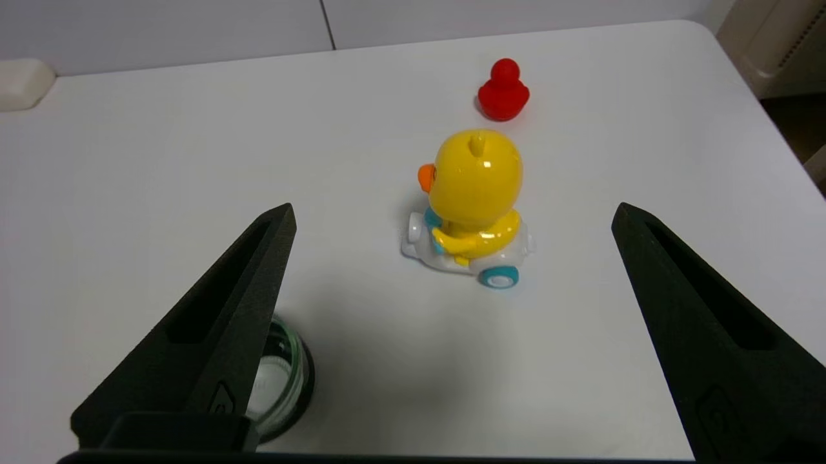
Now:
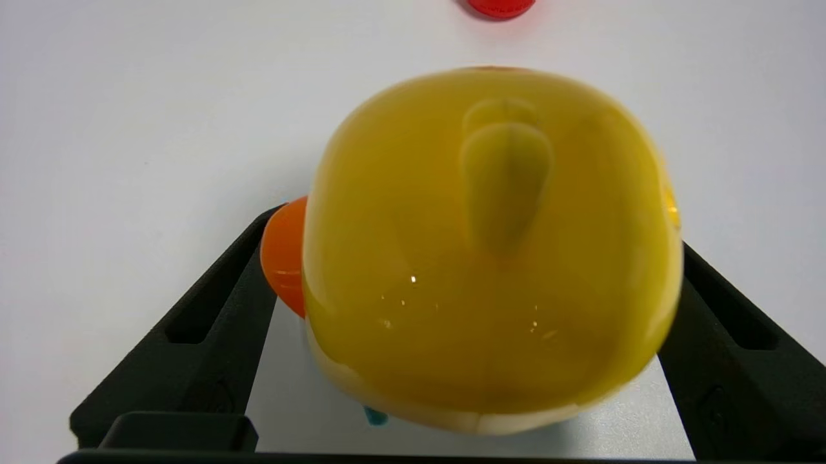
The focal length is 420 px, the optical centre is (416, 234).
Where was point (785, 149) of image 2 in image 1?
[644, 185]
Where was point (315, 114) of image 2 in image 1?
[406, 157]
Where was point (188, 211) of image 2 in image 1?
[341, 198]
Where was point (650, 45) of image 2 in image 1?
[582, 133]
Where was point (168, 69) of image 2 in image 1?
[330, 132]
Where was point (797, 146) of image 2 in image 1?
[650, 184]
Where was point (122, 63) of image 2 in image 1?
[306, 128]
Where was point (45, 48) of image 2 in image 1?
[266, 119]
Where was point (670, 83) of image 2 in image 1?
[590, 152]
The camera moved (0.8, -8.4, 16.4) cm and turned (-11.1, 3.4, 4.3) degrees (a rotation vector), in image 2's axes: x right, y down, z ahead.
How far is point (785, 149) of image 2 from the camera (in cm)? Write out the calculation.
Match in image 1: (644, 185)
Lens distortion: small
Corrected for the turn = (644, 185) rotated by (11.1, -3.4, -4.3) degrees = (615, 86)
Parallax in x = 615 - 785 = -170 px
Pixels from centre = 615 - 416 = 199 px
Depth = (focal length × move right - pixels from centre × move ahead) / parallax = (420 × 0.8 - 199 × 16.4) / (-170) = (336 - 3263.6) / (-170) = -2927.6 / (-170) = 17.2 cm
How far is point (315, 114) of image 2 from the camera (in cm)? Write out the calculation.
Match in image 1: (406, 157)
Lens distortion: small
Corrected for the turn = (406, 157) rotated by (11.1, -3.4, -4.3) degrees = (370, 70)
Parallax in x = 370 - 315 = 55 px
Pixels from centre = 370 - 416 = -46 px
Depth = (focal length × move right - pixels from centre × move ahead) / parallax = (420 × 0.8 - (-46) × 16.4) / 55 = (336 - (-754.4)) / 55 = 1090.4 / 55 = 19.8 cm
